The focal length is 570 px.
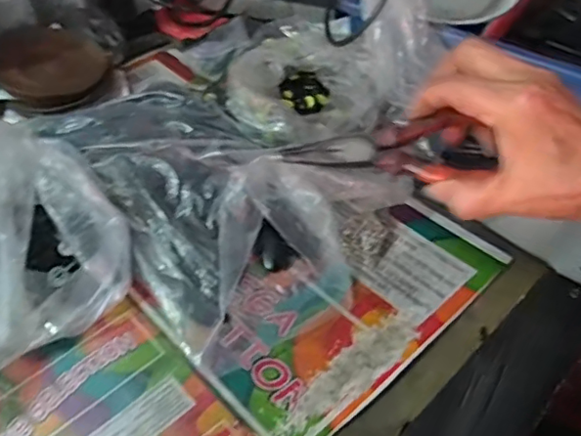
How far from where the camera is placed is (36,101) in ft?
1.839

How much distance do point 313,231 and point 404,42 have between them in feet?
0.669

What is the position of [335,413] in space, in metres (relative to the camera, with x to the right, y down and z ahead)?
(0.028, 0.123, 0.361)

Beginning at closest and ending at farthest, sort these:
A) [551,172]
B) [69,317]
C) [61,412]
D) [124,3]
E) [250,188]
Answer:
[551,172] < [61,412] < [69,317] < [250,188] < [124,3]

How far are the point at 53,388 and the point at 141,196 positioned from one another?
155 millimetres

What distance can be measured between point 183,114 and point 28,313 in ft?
0.715

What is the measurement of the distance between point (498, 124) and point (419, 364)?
0.170m

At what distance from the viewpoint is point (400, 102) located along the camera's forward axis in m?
0.535

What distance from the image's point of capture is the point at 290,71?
0.553 metres

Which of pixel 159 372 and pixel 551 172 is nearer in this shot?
pixel 551 172

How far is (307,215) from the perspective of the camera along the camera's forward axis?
1.448 feet

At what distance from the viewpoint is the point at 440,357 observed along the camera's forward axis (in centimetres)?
39.1

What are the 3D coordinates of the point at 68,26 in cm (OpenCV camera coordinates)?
(-25.7, -22.2, 64.3)

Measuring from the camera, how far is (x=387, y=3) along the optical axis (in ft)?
1.687

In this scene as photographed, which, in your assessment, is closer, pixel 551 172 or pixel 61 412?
pixel 551 172

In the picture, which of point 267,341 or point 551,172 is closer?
point 551,172

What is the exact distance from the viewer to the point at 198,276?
0.417 m

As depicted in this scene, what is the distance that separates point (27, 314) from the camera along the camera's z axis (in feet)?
1.309

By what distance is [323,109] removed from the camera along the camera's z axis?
0.521 meters

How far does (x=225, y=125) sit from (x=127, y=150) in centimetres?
9.4

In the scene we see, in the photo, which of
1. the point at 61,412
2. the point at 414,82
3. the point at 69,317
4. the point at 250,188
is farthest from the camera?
the point at 414,82

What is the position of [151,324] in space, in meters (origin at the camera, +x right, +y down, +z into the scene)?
(-0.102, 0.077, 0.407)

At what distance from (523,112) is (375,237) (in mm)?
182
